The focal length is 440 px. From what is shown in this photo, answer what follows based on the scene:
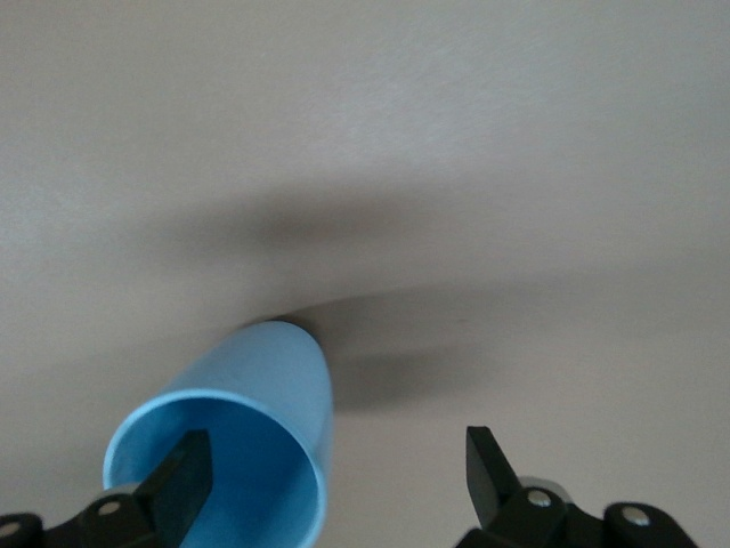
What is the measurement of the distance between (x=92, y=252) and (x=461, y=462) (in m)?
0.250

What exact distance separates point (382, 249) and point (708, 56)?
7.41 inches

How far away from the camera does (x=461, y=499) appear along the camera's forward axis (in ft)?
0.918

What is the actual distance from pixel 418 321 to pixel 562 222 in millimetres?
96

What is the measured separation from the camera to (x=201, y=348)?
258 millimetres

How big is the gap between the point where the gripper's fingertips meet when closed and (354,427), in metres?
0.110

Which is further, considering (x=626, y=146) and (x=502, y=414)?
(x=502, y=414)

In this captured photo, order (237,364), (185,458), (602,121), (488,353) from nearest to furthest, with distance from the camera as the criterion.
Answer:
1. (185,458)
2. (237,364)
3. (602,121)
4. (488,353)

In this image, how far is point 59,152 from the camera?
232 millimetres

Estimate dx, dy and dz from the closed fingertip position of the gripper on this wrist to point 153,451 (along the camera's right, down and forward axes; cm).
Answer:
(-7.1, 0.8, 0.4)

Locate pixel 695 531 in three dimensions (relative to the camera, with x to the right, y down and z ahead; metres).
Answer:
(0.211, 0.165, 0.283)

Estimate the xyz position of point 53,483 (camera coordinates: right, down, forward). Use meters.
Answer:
(-0.202, 0.133, 0.281)

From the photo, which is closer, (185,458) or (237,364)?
(185,458)

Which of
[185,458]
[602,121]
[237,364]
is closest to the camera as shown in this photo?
[185,458]

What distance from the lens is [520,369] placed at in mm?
258

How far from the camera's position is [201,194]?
23.7 cm

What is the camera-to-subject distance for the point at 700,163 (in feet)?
0.753

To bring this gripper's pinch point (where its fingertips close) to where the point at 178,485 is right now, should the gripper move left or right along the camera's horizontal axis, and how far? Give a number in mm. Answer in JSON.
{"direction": "left", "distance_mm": 43}

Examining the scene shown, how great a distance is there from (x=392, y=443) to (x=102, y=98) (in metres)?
0.251

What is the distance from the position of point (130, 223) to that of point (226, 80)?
0.093m

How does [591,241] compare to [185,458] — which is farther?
[591,241]

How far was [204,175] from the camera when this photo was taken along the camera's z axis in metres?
0.234

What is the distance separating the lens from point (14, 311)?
25.4 cm

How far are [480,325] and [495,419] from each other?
0.201 ft

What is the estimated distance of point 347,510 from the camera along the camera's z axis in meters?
0.283

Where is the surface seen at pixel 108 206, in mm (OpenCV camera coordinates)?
(-141, -38, 239)

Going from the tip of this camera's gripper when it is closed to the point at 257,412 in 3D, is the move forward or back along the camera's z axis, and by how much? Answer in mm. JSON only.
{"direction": "forward", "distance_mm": 70}
